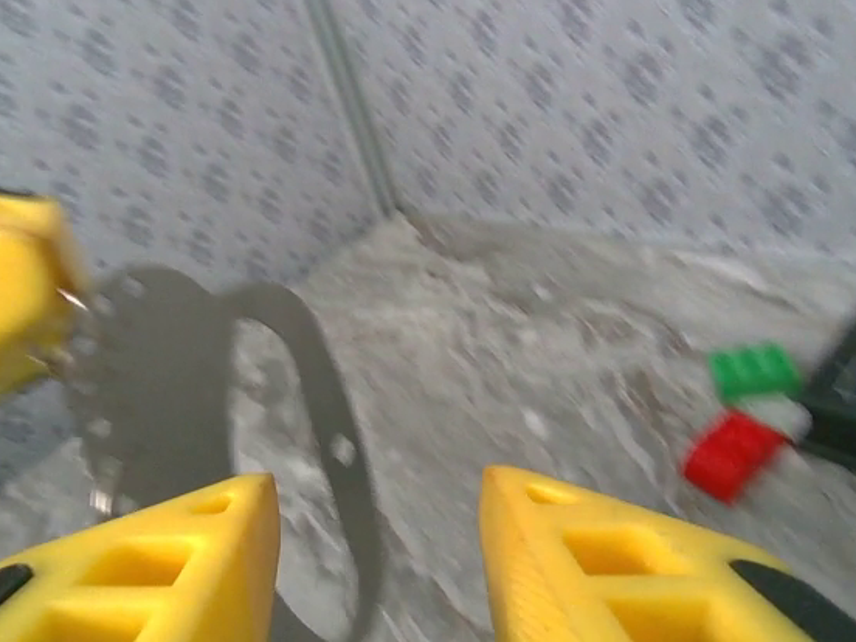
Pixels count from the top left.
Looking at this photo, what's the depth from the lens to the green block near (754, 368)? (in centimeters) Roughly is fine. 41cm
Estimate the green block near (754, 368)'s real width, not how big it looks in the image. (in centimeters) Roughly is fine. 4cm
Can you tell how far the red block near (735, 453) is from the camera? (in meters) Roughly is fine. 0.36m
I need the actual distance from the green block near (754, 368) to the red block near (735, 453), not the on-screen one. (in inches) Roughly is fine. 3in
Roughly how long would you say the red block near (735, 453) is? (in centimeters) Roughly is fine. 6cm
